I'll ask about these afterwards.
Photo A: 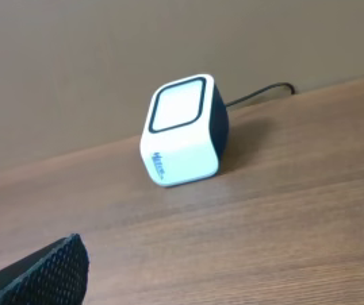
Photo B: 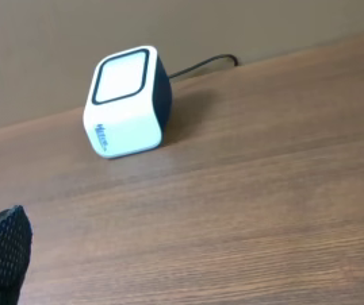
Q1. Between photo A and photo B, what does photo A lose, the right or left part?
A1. Right.

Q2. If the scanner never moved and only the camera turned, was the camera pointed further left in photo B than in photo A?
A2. No.

